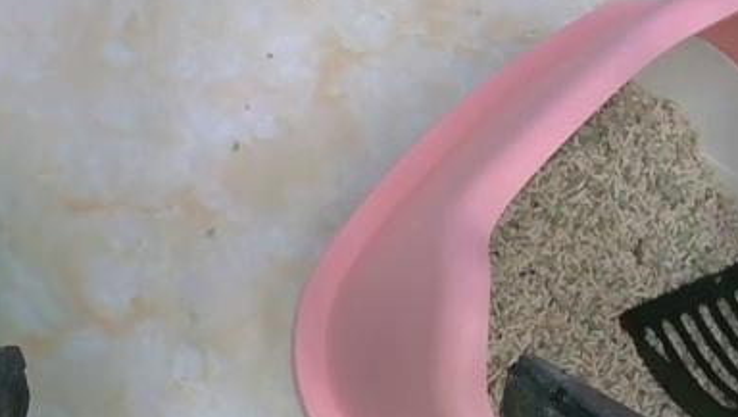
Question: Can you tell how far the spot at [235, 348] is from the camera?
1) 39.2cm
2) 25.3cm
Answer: 1

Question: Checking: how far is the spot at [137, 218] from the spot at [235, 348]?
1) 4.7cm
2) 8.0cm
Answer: 2

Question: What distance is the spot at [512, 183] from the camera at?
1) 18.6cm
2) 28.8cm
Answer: 2

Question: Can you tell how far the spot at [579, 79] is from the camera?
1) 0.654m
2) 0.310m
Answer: 2

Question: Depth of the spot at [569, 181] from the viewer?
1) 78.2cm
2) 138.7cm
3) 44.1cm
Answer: 3

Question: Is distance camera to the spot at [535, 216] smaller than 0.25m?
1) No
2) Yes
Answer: 1

